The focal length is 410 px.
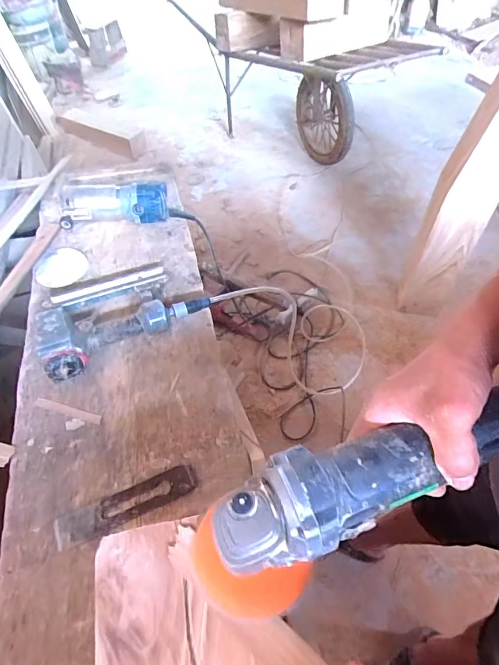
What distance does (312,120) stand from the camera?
2098 mm

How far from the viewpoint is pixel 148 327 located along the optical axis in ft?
2.15

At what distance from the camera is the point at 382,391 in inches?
13.05

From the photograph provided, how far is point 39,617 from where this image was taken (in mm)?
450

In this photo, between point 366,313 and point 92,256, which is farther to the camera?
point 366,313

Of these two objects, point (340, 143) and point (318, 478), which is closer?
point (318, 478)

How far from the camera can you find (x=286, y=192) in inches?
82.13

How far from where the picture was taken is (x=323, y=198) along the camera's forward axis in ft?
6.64

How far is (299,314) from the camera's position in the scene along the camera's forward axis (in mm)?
1541

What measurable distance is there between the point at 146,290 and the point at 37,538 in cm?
40.1

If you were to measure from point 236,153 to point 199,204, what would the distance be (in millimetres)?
500

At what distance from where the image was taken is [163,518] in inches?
20.27

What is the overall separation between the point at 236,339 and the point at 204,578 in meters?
1.19

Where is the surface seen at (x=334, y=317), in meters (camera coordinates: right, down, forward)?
(0.339, -0.061, 1.634)

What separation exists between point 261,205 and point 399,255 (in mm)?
698

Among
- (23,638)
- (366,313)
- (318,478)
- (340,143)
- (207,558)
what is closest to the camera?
(318,478)

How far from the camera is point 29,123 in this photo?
233.1cm

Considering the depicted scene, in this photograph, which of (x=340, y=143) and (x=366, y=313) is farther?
(x=340, y=143)

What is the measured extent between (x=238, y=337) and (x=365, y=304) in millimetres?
572

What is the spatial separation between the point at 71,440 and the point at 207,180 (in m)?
1.76

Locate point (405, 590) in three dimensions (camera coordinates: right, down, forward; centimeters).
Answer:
(39.8, 66.1, 105.7)

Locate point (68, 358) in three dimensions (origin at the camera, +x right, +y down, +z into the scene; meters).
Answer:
(-0.259, 0.037, 0.589)

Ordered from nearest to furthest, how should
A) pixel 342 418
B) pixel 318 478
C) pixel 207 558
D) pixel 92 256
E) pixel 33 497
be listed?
pixel 318 478, pixel 207 558, pixel 33 497, pixel 92 256, pixel 342 418
